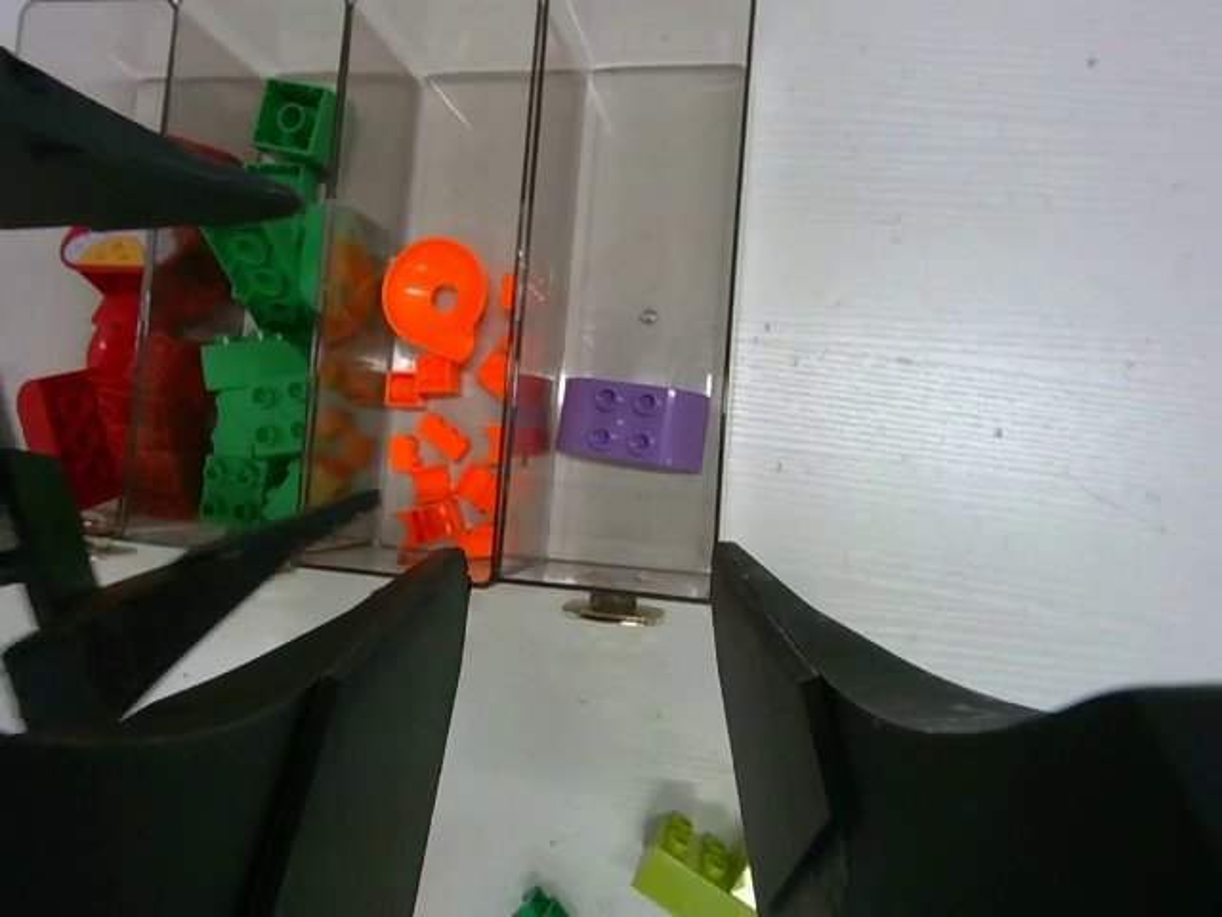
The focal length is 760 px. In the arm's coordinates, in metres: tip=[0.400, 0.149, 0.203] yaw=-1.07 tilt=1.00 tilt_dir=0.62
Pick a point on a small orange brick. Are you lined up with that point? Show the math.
Small orange brick: pixel (401, 383)
Going straight down, the gripper lands at: (679, 554)
Gap right in the picture ≈ -0.122 m
Gap up in the picture ≈ 0.078 m
Picture right, in the arm's axes = (cos(yaw), sin(yaw)) = (cos(-1.07), sin(-1.07)) = (0.480, -0.877)
Picture up, in the arm's axes = (-sin(yaw), cos(yaw)) = (0.877, 0.480)
Move = gap right × picture right + gap up × picture up = -0.122 × (0.480, -0.877) + 0.078 × (0.877, 0.480) = (0.010, 0.144) m
New position = tip + move = (0.400, 0.149) + (0.010, 0.144) = (0.410, 0.293) m
Length of the move = √(0.010² + 0.144²) = 0.144 m
Lined up (within 0.02 m)? 0.144 ≥ 0.02, so no
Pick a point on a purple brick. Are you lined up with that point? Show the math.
Purple brick: pixel (617, 421)
Going straight down, the gripper lands at: (679, 554)
Gap right in the picture ≈ -0.021 m
Gap up in the picture ≈ 0.054 m
Picture right, in the arm's axes = (cos(yaw), sin(yaw)) = (cos(-1.07), sin(-1.07)) = (0.480, -0.877)
Picture up, in the arm's axes = (-sin(yaw), cos(yaw)) = (0.877, 0.480)
Move = gap right × picture right + gap up × picture up = -0.021 × (0.480, -0.877) + 0.054 × (0.877, 0.480) = (0.037, 0.044) m
New position = tip + move = (0.400, 0.149) + (0.037, 0.044) = (0.437, 0.193) m
Length of the move = √(0.037² + 0.044²) = 0.057 m
Lined up (within 0.02 m)? 0.057 ≥ 0.02, so no
